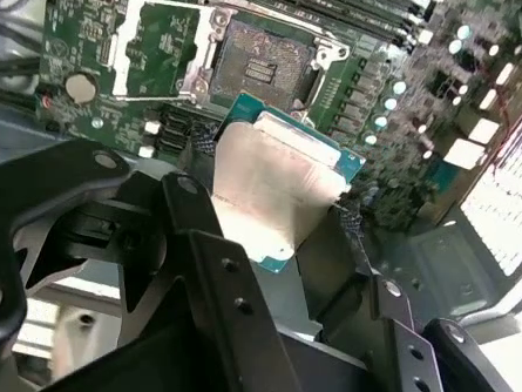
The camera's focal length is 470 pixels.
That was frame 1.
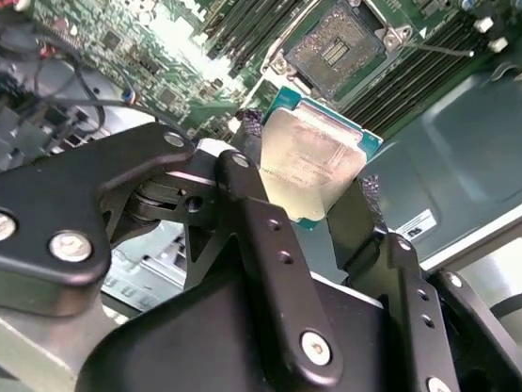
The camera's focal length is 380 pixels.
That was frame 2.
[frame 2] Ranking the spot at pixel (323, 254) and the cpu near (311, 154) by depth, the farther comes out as the spot at pixel (323, 254).
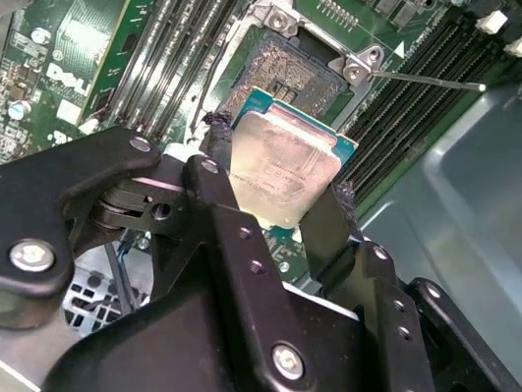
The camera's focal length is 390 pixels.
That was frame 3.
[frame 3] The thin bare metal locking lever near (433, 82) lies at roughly 158 mm from the camera.
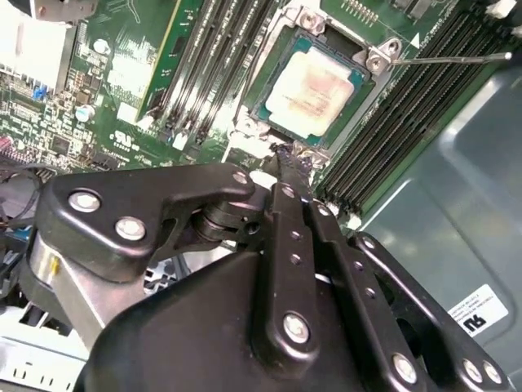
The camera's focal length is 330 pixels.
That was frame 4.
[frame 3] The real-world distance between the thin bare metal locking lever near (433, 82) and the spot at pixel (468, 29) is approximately 54 mm.
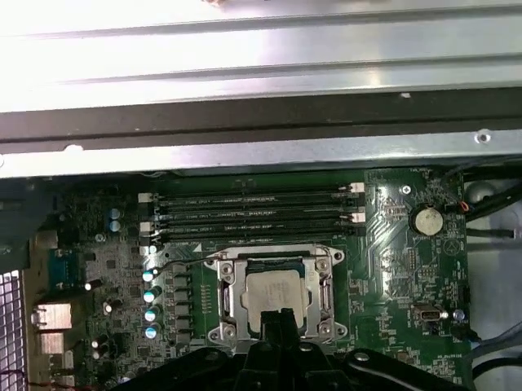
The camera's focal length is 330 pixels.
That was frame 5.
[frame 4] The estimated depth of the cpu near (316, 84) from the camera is 190 mm.
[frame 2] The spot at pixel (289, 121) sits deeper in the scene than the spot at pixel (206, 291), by 65 mm.
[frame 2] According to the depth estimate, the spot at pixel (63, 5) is 279 mm from the camera.
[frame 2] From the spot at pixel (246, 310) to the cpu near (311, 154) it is 84 mm.
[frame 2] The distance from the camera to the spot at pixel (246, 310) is 71 mm.
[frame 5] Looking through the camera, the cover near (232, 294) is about 231 mm away.
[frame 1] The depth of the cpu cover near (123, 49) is 262 mm.
